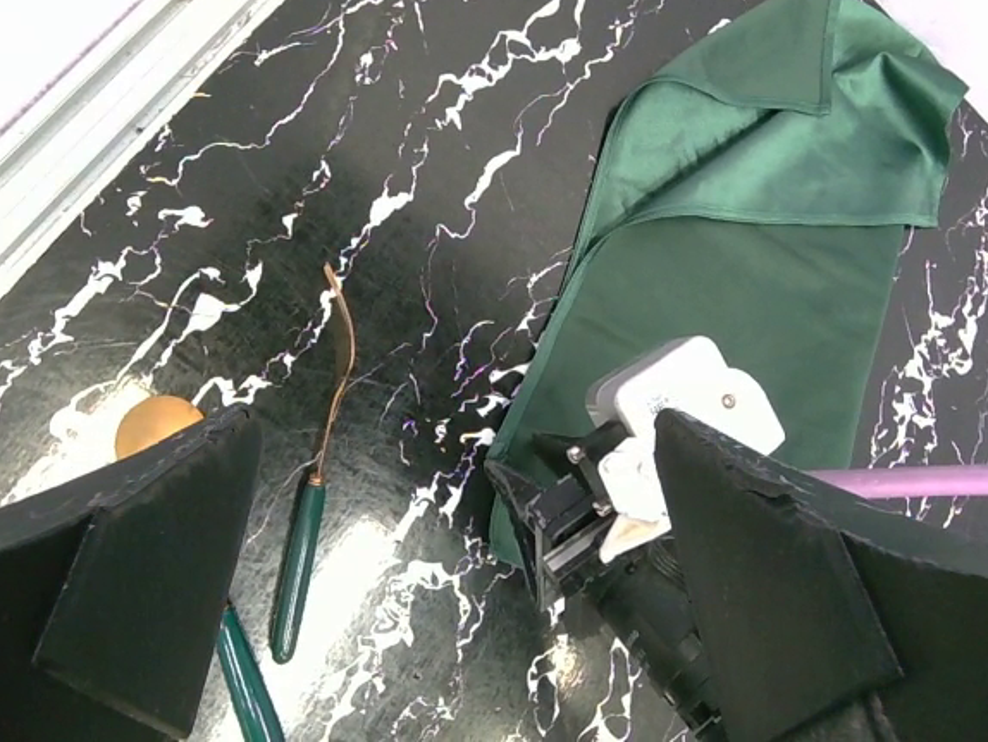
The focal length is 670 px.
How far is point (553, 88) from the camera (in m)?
0.413
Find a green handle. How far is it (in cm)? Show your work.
Position in the image: (298, 562)
Edge pixels: (276, 661), (314, 484)
Apparent size = √((314 - 276)² + (661 - 484)²) = 181 px
True size ≈ 8.4 cm
Depth = focal length · true size / apparent size = 670 · 8.4 / 181 = 31.1 cm
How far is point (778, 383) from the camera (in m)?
0.446
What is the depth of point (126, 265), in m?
0.317
